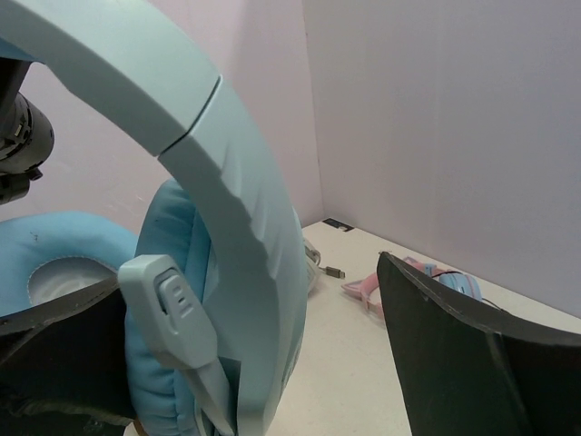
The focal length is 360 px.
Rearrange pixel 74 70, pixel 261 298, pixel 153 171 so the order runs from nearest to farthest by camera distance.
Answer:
pixel 74 70, pixel 261 298, pixel 153 171

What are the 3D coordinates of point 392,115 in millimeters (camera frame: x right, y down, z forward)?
(218, -230, 758)

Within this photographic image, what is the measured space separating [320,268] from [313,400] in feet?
1.118

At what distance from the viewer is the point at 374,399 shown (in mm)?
476

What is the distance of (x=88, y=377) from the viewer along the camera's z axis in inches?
3.40

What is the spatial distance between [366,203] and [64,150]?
68.4 centimetres

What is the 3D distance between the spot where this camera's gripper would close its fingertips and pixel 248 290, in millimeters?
58

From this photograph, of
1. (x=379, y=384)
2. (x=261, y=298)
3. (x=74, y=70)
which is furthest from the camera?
(x=379, y=384)

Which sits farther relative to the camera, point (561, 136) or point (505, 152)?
point (505, 152)

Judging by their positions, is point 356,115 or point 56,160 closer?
point 56,160

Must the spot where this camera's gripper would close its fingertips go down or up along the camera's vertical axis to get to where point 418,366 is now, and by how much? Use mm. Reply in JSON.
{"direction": "down", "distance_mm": 27}

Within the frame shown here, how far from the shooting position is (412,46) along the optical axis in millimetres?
669

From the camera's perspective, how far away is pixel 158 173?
801mm

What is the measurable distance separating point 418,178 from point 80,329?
0.753 m

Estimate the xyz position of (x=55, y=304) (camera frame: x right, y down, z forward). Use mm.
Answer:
(-59, 20, 88)

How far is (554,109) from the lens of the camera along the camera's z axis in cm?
50.8

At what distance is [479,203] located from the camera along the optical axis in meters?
0.651

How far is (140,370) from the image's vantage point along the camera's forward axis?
0.106m

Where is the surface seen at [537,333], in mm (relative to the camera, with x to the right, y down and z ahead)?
(50, 22, 71)

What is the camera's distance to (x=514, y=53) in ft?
1.731

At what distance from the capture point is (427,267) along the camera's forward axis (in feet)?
2.297

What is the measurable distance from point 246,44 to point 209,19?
9.9cm

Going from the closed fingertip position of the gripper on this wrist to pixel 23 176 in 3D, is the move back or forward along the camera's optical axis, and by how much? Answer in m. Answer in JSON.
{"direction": "forward", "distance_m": 0.142}

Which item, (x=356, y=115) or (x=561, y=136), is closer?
(x=561, y=136)

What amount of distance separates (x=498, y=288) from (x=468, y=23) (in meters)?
0.464

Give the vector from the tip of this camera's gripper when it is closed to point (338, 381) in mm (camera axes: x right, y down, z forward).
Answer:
(75, 212, 363)

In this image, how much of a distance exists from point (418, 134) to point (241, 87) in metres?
0.427
